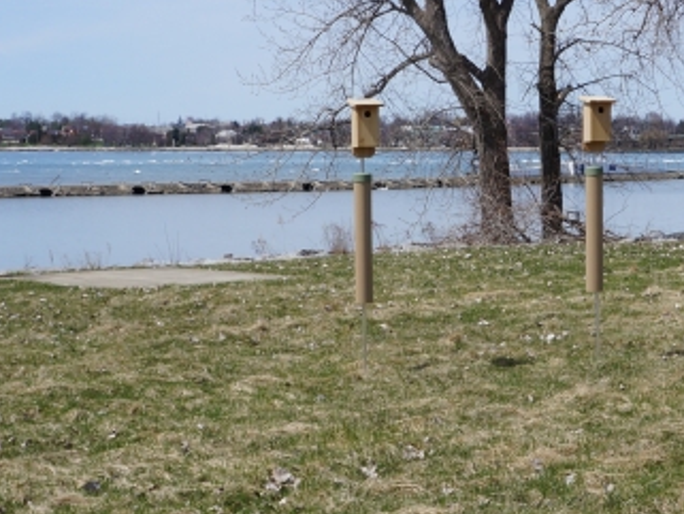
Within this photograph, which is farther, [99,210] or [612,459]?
[99,210]

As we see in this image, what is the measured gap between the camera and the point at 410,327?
12440mm

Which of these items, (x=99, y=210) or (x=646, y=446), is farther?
(x=99, y=210)

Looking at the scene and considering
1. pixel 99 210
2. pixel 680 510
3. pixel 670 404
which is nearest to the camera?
pixel 680 510

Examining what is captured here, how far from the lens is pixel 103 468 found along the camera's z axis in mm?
8358

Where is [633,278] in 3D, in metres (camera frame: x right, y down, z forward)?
(3.09, 0.23, 14.91)

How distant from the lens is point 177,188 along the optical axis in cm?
6547

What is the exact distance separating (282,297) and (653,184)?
144 feet

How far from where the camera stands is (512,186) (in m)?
25.3

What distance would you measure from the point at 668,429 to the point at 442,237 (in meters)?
16.6

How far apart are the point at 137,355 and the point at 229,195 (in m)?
48.9

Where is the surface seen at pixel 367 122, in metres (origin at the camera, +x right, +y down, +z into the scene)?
(0.19, -0.98, 10.44)

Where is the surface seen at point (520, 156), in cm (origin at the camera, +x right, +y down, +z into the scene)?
(343, -192, 2718)

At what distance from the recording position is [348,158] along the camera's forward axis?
1059 inches

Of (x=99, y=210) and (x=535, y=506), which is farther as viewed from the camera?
(x=99, y=210)

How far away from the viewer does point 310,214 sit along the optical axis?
3826cm

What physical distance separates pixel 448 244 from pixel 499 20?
15.3 ft

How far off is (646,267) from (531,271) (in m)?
1.30

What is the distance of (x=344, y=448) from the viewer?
850 cm

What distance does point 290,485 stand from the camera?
7.81 metres

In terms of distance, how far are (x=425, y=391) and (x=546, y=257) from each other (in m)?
8.26

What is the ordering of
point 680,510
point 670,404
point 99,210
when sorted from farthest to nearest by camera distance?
point 99,210 → point 670,404 → point 680,510

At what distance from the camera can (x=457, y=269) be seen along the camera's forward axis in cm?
1661
